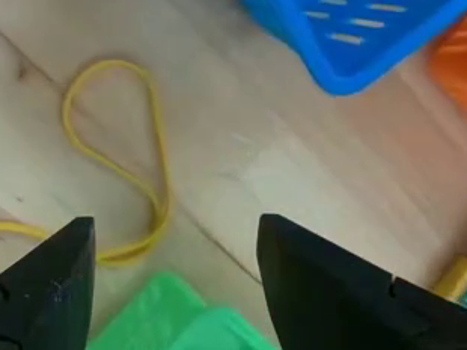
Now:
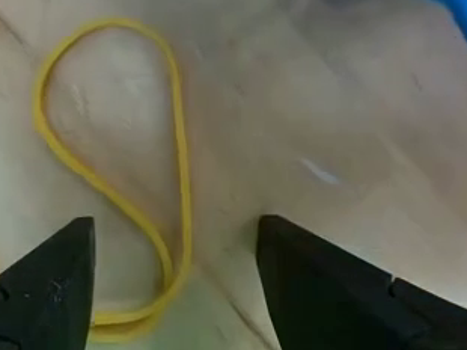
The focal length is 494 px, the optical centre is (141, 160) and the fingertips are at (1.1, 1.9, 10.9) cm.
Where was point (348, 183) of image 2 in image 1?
[256, 142]
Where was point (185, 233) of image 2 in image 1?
[168, 190]
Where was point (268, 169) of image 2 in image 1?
[212, 142]
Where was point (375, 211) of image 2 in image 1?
[273, 158]
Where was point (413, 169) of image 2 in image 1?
[289, 131]
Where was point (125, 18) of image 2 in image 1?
[116, 58]
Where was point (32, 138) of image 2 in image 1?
[62, 142]
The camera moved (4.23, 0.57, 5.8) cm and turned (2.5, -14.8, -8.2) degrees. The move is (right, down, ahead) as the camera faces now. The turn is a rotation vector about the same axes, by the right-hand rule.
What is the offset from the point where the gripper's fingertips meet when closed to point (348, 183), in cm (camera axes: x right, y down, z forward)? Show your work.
In image 1: (256, 142)
Lens distortion: small
Without the rotation = (256, 142) rotated by (-2.5, 14.8, 8.2) degrees = (402, 191)
Shift in x = 402 − 348 = 54 px
Pixels from centre = 402 − 141 = 261 px
Depth = (focal length × move right − pixels from centre × move ahead) / shift = (494 × 4.23 − 261 × 5.8) / 54 = (2089.62 − 1513.8) / 54 = 575.82 / 54 = 10.7 cm
Right of the camera = (x − centre x) × depth / focal length = (348 − 141) × 10.7 / 494 = 4.5 cm
Down from the camera = (y − centre y) × depth / focal length = (183 − 160) × 10.7 / 494 = 0.5 cm
Offset = (right, down, depth) − fingertips = (4.5, 0.5, 10.7) − (1.1, 1.9, 10.9) = (3.4, -1.4, -0.2) cm
Between the fingers? maybe
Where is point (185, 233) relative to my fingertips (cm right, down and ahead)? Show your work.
In image 1: (168, 190)
Lens distortion: small
Without the rotation = (168, 190) rotated by (-2.5, 14.8, 8.2) degrees = (294, 227)
Shift in x = 294 − 185 = 109 px
Pixels from centre = 294 − 141 = 153 px
Depth = (focal length × move right − pixels from centre × move ahead) / shift = (494 × 4.23 − 153 × 5.8) / 109 = (2089.62 − 887.4) / 109 = 1202.22 / 109 = 11.0 cm
Right of the camera = (x − centre x) × depth / focal length = (185 − 141) × 11.0 / 494 = 1.0 cm
Down from the camera = (y − centre y) × depth / focal length = (233 − 160) × 11.0 / 494 = 1.6 cm
Offset = (right, down, depth) − fingertips = (1.0, 1.6, 11.0) − (1.1, 1.9, 10.9) = (-0.1, -0.3, 0.1) cm
Between the fingers? yes
